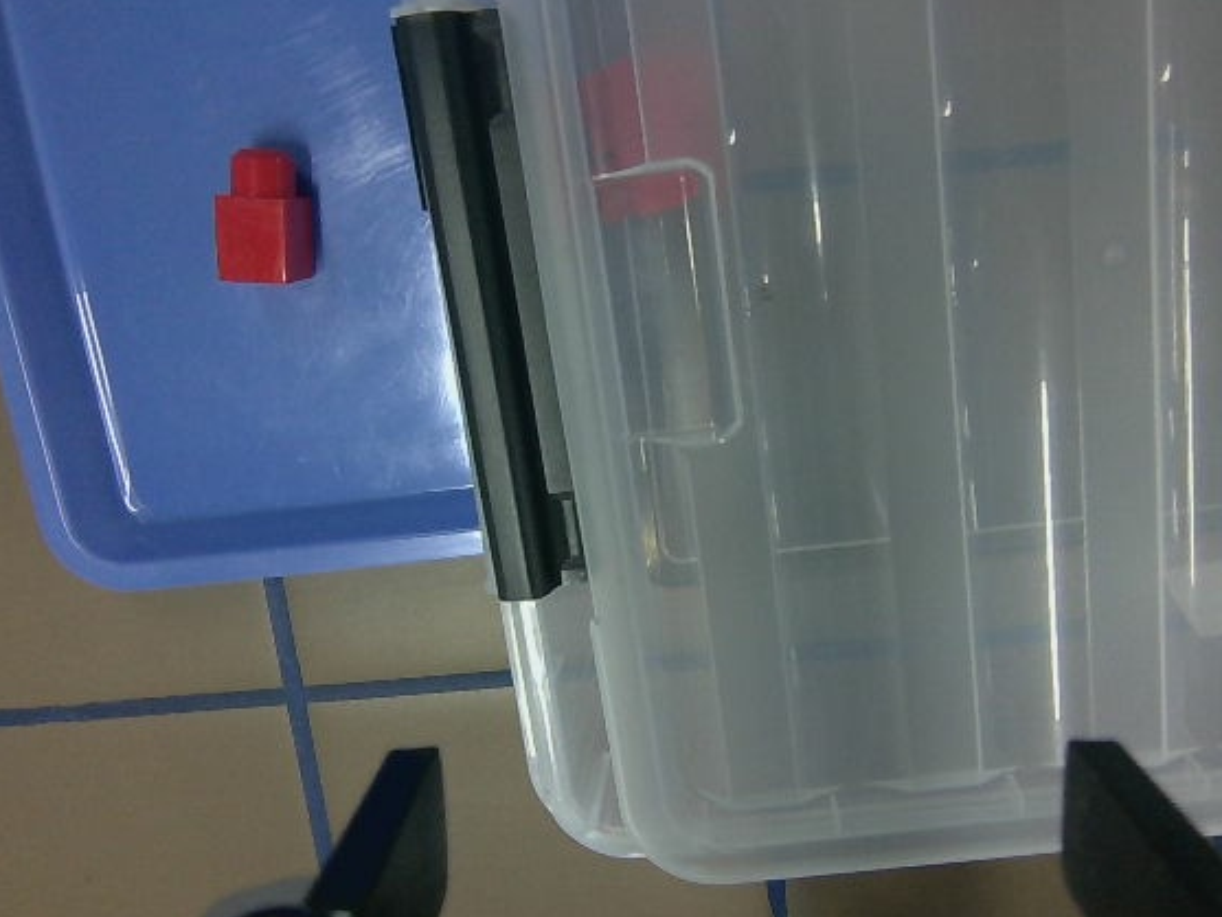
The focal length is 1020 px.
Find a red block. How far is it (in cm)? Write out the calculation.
Position in the image: (262, 229)
Opposite edges: (264, 148), (264, 284)
Apparent size = 284 - 148 = 136 px
True size ~ 6.0 cm
Depth = focal length * true size / apparent size = 1020 * 6.0 / 136 = 45.0 cm
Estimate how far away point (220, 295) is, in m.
0.48
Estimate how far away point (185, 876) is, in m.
0.56
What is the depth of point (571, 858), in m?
0.55
